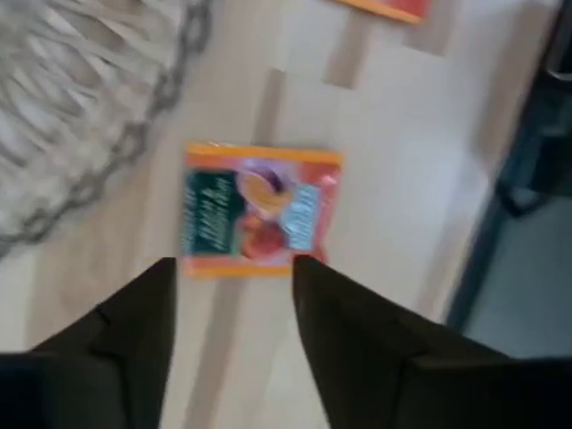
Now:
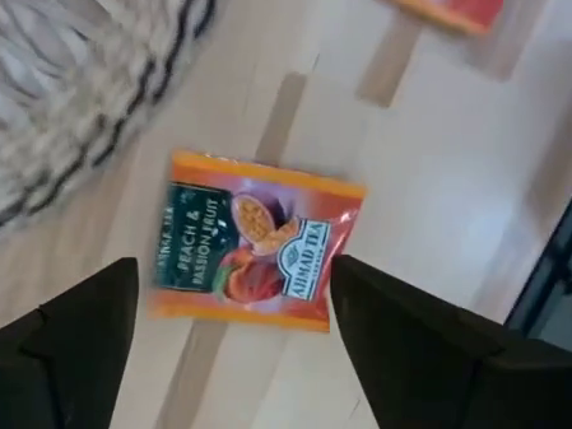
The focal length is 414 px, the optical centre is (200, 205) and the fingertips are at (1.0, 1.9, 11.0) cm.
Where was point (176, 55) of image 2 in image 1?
[182, 68]
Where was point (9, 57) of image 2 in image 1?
[49, 82]
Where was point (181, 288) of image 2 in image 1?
[206, 253]
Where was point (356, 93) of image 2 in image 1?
[323, 81]
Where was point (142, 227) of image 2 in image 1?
[168, 207]
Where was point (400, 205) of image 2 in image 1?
[372, 165]
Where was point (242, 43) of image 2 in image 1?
[232, 52]
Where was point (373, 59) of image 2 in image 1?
[336, 51]
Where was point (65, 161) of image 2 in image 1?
[102, 162]
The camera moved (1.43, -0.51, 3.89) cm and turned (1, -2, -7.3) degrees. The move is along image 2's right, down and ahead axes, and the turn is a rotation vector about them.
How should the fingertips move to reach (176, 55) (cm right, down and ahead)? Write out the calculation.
In image 1: (182, 68)
Lens distortion: small
Without the rotation = (182, 68) rotated by (-1, 2, 7.3) degrees = (213, 76)
Parallax in x = 213 - 176 = 37 px
Pixels from centre = 213 - 200 = 13 px
Depth = (focal length · move right - pixels from centre · move ahead) / parallax = (414 · 1.43 - 13 · 3.89) / 37 = (592.02 - 50.57) / 37 = 541.45 / 37 = 14.6 cm
Right of the camera = (x - centre x) · depth / focal length = (176 - 200) · 14.6 / 414 = -0.8 cm
Down from the camera = (y - centre y) · depth / focal length = (55 - 205) · 14.6 / 414 = -5.3 cm
From the fingertips = (right, down, depth) - fingertips = (-0.8, -5.3, 14.6) - (1.0, 1.9, 11.0) = (-1.8, -7.2, 3.6) cm
Is that point where the fingertips would close? no
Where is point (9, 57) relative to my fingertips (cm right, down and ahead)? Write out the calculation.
In image 1: (49, 82)
Lens distortion: small
Without the rotation = (49, 82) rotated by (-1, 2, 7.3) degrees = (82, 74)
Parallax in x = 82 - 9 = 73 px
Pixels from centre = 82 - 200 = -118 px
Depth = (focal length · move right - pixels from centre · move ahead) / parallax = (414 · 1.43 - (-118) · 3.89) / 73 = (592.02 - (-459.02)) / 73 = 1051.04 / 73 = 14.4 cm
Right of the camera = (x - centre x) · depth / focal length = (9 - 200) · 14.4 / 414 = -6.6 cm
Down from the camera = (y - centre y) · depth / focal length = (57 - 205) · 14.4 / 414 = -5.1 cm
From the fingertips = (right, down, depth) - fingertips = (-6.6, -5.1, 14.4) - (1.0, 1.9, 11.0) = (-7.6, -7.0, 3.4) cm
Is that point where the fingertips would close? no
